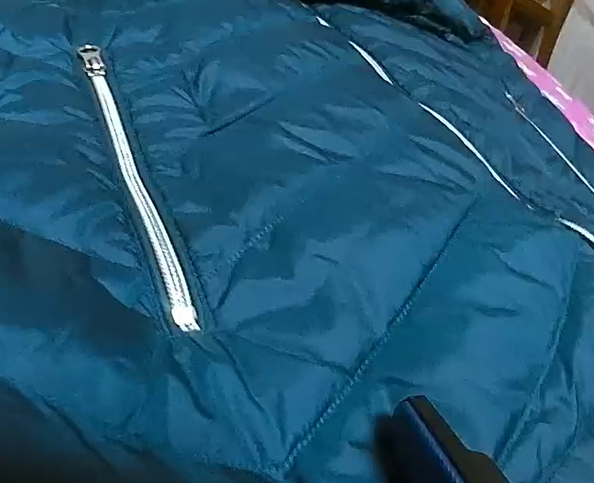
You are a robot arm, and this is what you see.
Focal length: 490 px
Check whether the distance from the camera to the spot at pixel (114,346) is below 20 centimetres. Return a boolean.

True

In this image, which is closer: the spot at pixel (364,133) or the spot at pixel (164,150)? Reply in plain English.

The spot at pixel (164,150), I think.

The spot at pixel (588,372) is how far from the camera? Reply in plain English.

Close to 14.3 centimetres.

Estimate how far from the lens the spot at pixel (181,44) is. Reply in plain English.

I'd estimate 22.9 centimetres.

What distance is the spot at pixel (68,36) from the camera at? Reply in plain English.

20.5 centimetres.

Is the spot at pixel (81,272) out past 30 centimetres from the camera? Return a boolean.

False

